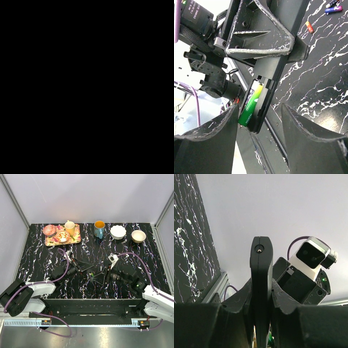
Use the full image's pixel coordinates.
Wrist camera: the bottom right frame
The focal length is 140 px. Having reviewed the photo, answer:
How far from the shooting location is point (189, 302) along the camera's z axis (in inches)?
15.56

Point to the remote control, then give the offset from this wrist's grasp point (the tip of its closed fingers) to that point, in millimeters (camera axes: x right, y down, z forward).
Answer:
(261,264), offset (0, -19, -69)

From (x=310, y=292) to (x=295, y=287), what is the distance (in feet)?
0.078

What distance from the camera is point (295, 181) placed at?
2.180 ft

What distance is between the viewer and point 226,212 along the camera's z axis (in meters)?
0.695

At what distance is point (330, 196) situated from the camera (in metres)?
0.682

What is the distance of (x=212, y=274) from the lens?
0.594 m

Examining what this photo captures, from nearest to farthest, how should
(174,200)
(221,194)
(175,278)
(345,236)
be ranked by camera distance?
(175,278)
(174,200)
(221,194)
(345,236)

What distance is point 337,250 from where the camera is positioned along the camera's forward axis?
0.756 metres

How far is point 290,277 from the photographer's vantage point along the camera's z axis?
0.237 m

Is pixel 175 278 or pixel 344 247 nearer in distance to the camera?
pixel 175 278

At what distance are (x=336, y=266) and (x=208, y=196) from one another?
2.493 ft

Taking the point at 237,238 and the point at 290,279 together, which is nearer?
the point at 290,279

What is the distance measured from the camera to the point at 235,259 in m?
0.768

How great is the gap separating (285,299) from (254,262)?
0.031m

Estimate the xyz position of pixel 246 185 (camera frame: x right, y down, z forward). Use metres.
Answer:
(-0.067, -0.357, 0.665)

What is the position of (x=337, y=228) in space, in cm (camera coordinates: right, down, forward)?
(39.8, -16.9, 72.2)

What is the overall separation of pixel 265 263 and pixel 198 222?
21.30 inches
